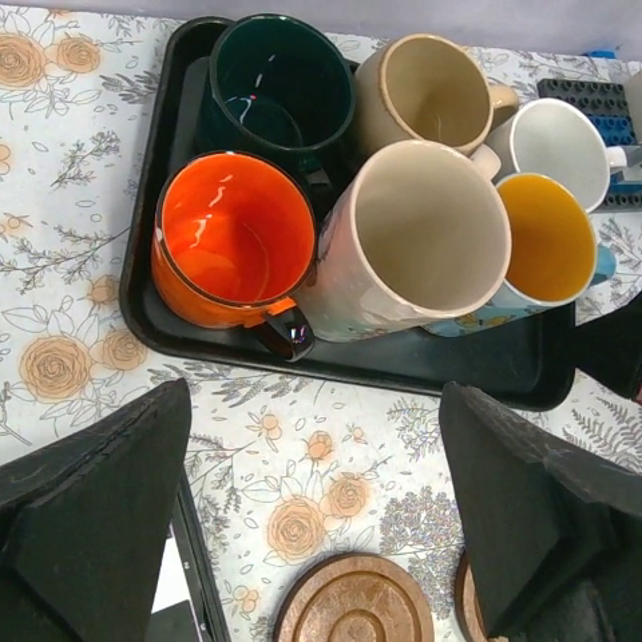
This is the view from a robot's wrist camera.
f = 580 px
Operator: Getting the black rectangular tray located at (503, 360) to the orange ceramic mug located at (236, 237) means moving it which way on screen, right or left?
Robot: Left.
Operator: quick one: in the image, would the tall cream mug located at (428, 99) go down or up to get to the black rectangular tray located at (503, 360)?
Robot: Down.
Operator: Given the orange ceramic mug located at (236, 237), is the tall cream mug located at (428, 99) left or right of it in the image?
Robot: Right.
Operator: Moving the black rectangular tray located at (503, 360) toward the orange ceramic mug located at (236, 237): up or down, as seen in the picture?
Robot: Up.
